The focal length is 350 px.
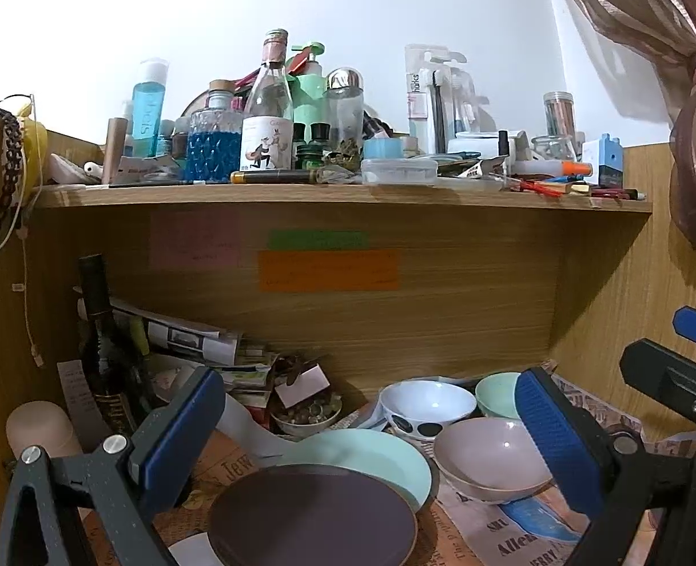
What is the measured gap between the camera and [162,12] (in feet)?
1.306

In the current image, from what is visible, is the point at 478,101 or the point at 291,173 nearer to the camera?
the point at 291,173

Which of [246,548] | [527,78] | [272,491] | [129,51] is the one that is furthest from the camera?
[527,78]

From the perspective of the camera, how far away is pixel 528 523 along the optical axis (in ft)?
0.896

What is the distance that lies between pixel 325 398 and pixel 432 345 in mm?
198

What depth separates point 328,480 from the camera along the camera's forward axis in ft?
1.150

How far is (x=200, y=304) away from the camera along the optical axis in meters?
0.502

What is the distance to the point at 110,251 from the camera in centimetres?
46.2

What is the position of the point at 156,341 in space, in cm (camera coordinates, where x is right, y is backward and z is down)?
(-22.9, -37.3, 7.2)

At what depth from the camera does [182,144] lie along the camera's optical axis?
368 mm

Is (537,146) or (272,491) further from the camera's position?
(537,146)

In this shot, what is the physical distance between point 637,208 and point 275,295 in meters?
0.526

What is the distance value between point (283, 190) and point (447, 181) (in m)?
0.146

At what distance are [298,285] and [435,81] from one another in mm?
359

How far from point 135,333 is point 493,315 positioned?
54.3 centimetres

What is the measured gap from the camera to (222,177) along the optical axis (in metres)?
0.310

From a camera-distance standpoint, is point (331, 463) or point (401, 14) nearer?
point (331, 463)

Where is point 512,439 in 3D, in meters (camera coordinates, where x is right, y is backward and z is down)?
(0.211, -0.393, 0.207)

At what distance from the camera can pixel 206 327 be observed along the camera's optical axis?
405 mm

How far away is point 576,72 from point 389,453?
2.423 feet

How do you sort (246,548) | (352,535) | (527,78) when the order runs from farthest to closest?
1. (527,78)
2. (352,535)
3. (246,548)

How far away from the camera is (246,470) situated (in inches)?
14.09

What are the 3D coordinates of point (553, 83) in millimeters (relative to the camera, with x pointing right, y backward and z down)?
(396, -517, -387)
